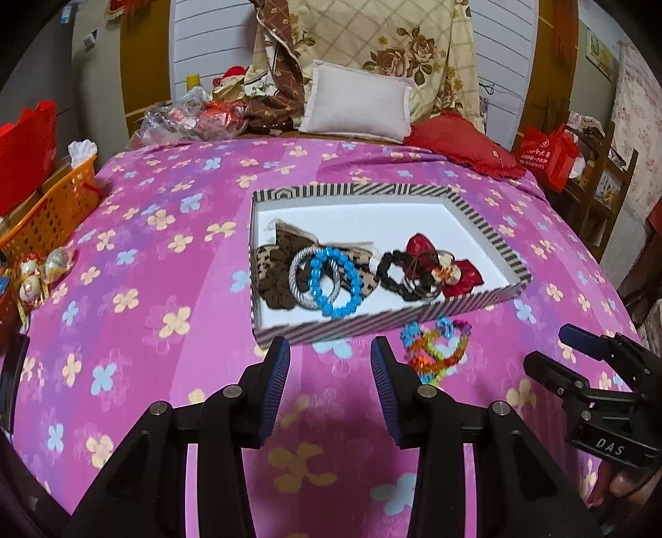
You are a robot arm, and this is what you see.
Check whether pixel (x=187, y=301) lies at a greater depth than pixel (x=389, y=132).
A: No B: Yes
A
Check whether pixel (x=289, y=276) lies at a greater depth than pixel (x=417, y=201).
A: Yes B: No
B
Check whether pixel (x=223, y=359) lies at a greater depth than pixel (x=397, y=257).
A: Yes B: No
B
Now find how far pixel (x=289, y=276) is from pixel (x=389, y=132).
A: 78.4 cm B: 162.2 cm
A
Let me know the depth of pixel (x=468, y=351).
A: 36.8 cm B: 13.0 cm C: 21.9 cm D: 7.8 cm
C
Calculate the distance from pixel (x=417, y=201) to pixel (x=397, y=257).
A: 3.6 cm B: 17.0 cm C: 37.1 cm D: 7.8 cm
B
